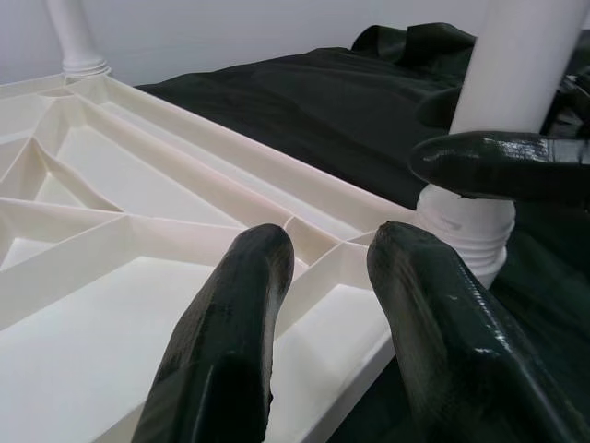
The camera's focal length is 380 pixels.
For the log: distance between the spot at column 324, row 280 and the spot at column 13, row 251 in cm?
roughly 16.3 centimeters
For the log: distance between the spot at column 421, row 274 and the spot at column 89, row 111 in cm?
roughly 34.7 centimeters
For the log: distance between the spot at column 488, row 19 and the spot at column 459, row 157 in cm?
roughly 5.4 centimeters
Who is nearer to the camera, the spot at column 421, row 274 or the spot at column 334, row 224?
the spot at column 421, row 274
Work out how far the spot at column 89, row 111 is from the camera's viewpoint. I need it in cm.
roughly 32.6 centimeters
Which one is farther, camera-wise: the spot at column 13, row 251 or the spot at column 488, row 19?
the spot at column 13, row 251
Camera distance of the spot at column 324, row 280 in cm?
roughly 16.6 centimeters
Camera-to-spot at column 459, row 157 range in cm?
roughly 12.7 centimeters
